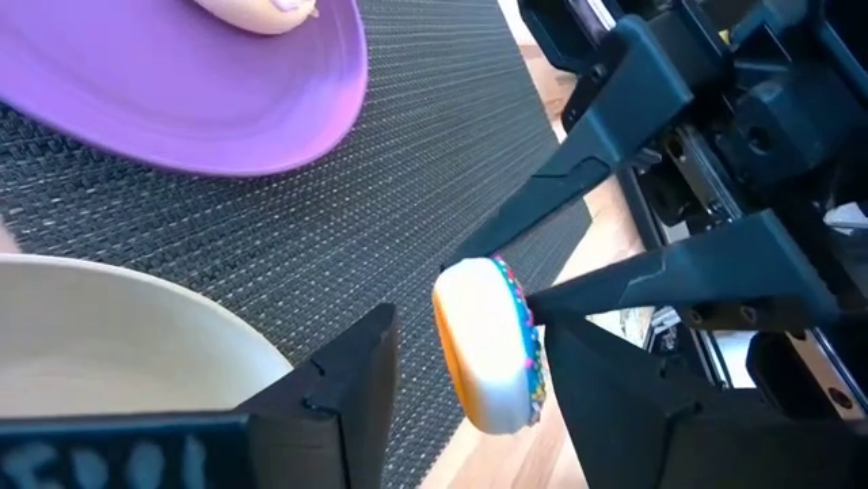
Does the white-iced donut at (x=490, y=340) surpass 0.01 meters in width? Yes
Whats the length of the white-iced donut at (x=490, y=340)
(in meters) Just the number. 0.04
